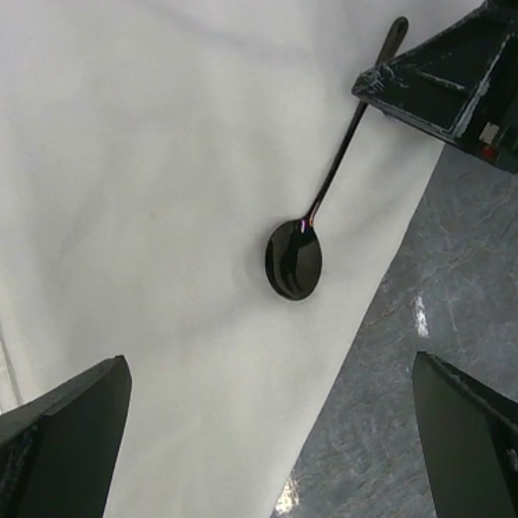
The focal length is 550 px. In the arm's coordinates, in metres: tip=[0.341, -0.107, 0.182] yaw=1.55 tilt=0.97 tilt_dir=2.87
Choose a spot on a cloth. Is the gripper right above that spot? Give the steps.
Cloth: pixel (131, 121)
Where the gripper would land: (172, 347)
Gap right in the picture ≈ -0.025 m
Gap up in the picture ≈ 0.127 m
Picture right, in the arm's axes = (cos(yaw), sin(yaw)) = (cos(1.55), sin(1.55)) = (0.021, 1.000)
Picture up, in the arm's axes = (-sin(yaw), cos(yaw)) = (-1.000, 0.021)
Move = gap right × picture right + gap up × picture up = -0.025 × (0.021, 1.000) + 0.127 × (-1.000, 0.021) = (-0.128, -0.022) m
Target = tip + move = (0.341, -0.107) + (-0.128, -0.022) = (0.213, -0.129) m
Length of the move = √((-0.128)² + (-0.022)²) = 0.130 m
Lined up (within 0.02 m)? 0.130 ≥ 0.02, so no
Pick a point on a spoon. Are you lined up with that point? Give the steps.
Spoon: pixel (293, 260)
Where the gripper would land: (172, 347)
Gap right in the picture ≈ 0.069 m
Gap up in the picture ≈ 0.050 m
Picture right, in the arm's axes = (cos(yaw), sin(yaw)) = (cos(1.55), sin(1.55)) = (0.021, 1.000)
Picture up, in the arm's axes = (-sin(yaw), cos(yaw)) = (-1.000, 0.021)
Move = gap right × picture right + gap up × picture up = 0.069 × (0.021, 1.000) + 0.050 × (-1.000, 0.021) = (-0.049, 0.070) m
Target = tip + move = (0.341, -0.107) + (-0.049, 0.070) = (0.292, -0.037) m
Length of the move = √((-0.049)² + 0.070²) = 0.085 m
Lined up (within 0.02 m)? 0.085 ≥ 0.02, so no
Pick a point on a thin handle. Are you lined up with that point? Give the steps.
Thin handle: pixel (399, 28)
Where the gripper would land: (172, 347)
Gap right in the picture ≈ 0.148 m
Gap up in the picture ≈ 0.210 m
Picture right, in the arm's axes = (cos(yaw), sin(yaw)) = (cos(1.55), sin(1.55)) = (0.021, 1.000)
Picture up, in the arm's axes = (-sin(yaw), cos(yaw)) = (-1.000, 0.021)
Move = gap right × picture right + gap up × picture up = 0.148 × (0.021, 1.000) + 0.210 × (-1.000, 0.021) = (-0.207, 0.152) m
Target = tip + move = (0.341, -0.107) + (-0.207, 0.152) = (0.134, 0.045) m
Length of the move = √((-0.207)² + 0.152²) = 0.257 m
Lined up (within 0.02 m)? 0.257 ≥ 0.02, so no
